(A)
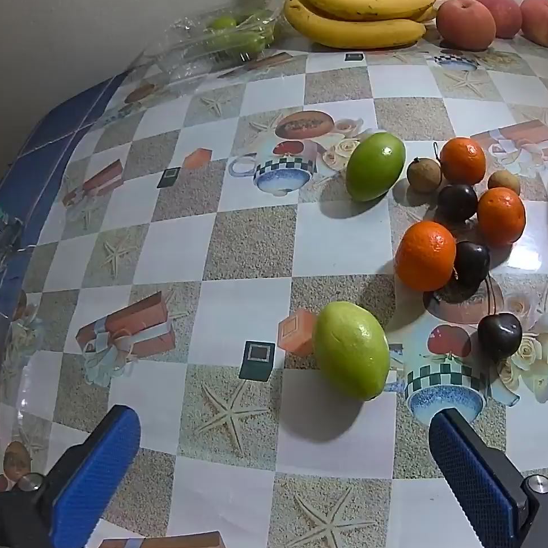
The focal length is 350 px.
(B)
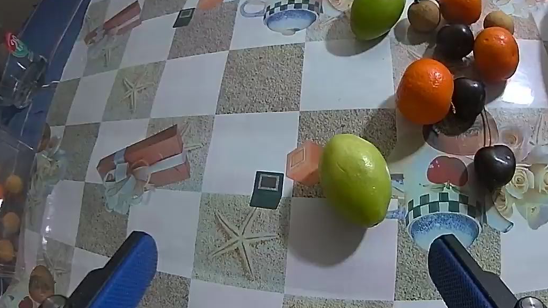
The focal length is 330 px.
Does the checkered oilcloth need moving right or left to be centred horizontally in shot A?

Left

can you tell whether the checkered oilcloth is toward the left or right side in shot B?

Right

